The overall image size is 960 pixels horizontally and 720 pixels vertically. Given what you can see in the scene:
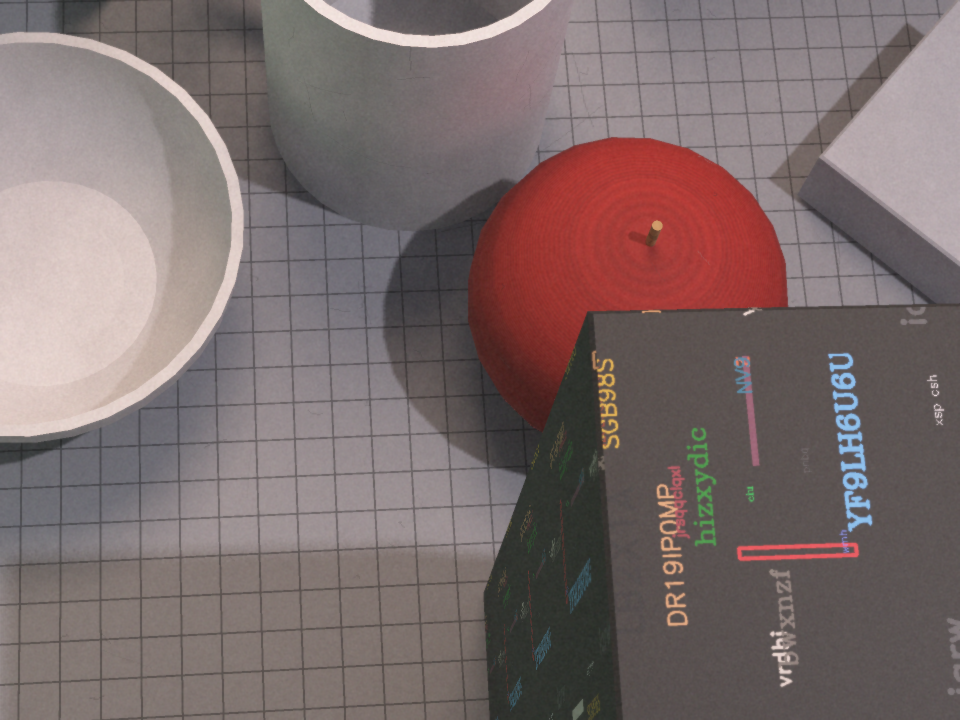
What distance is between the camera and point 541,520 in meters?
0.367

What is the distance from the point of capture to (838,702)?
0.280m

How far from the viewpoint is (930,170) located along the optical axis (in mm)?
524

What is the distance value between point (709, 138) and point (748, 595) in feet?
0.945

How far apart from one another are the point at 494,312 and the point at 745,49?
144 mm

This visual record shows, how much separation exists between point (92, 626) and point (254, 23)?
0.597 feet

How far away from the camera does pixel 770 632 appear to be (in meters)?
0.283

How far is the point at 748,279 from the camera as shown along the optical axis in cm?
46.3

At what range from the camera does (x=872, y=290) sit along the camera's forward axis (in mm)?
541

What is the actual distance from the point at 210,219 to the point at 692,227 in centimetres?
13.3

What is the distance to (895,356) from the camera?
0.979 feet

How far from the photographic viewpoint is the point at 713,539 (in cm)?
28.7

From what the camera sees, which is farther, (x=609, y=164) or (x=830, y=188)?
(x=830, y=188)

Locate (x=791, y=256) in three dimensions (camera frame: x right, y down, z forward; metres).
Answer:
(0.089, -0.030, 0.543)

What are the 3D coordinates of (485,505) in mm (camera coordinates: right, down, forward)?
(1, 39, 512)

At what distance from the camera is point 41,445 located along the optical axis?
0.509 meters

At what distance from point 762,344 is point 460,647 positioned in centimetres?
22.2

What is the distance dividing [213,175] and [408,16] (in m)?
0.088

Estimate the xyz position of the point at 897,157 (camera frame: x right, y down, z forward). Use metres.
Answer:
(0.116, -0.056, 0.525)

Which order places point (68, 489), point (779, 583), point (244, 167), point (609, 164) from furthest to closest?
1. point (244, 167)
2. point (68, 489)
3. point (609, 164)
4. point (779, 583)

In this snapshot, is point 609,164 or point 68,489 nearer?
point 609,164

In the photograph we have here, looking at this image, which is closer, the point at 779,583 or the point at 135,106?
the point at 779,583

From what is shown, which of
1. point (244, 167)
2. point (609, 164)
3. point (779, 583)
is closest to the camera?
point (779, 583)
